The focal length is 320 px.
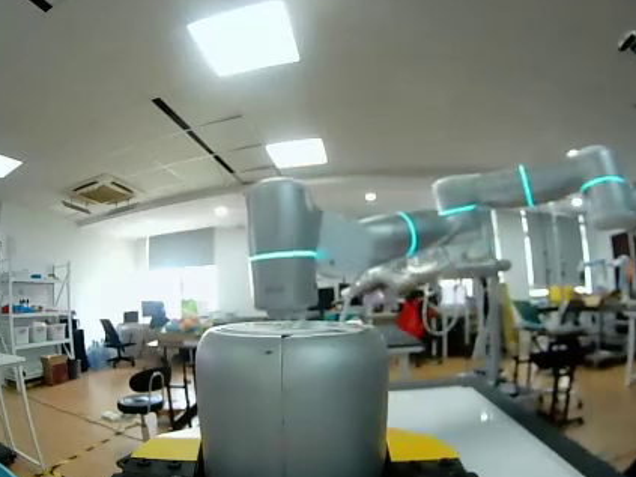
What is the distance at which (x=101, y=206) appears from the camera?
4073mm

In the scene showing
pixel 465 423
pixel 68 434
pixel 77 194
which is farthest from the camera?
pixel 77 194

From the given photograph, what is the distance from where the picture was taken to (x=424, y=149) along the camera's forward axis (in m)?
3.47

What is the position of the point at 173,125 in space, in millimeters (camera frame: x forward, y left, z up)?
(2582, 1280, 1082)

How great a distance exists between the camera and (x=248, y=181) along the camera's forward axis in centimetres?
420.1

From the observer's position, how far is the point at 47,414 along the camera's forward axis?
1.80 meters

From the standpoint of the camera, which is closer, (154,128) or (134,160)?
(154,128)

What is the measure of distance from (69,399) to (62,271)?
229.7 cm

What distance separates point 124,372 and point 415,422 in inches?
185.13

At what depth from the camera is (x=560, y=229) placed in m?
3.86

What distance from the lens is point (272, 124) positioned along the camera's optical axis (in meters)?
2.87

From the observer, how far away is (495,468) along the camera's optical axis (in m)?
0.29

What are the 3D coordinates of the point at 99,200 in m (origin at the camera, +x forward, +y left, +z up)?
(3.807, 3.095, 0.679)

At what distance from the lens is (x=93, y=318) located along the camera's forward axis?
4146mm

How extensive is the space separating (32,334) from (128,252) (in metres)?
2.52

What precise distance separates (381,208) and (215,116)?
323.2 centimetres

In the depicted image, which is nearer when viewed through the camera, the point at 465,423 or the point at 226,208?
the point at 465,423

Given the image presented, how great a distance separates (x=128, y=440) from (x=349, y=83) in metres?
3.23

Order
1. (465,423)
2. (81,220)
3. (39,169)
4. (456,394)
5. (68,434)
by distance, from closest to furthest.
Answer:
(465,423)
(456,394)
(68,434)
(39,169)
(81,220)

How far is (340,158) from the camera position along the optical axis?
3.73 metres

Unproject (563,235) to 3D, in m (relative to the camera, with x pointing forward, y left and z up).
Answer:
(3.817, -3.727, 0.237)

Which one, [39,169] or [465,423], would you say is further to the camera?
[39,169]

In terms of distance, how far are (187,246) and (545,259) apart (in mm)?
5765
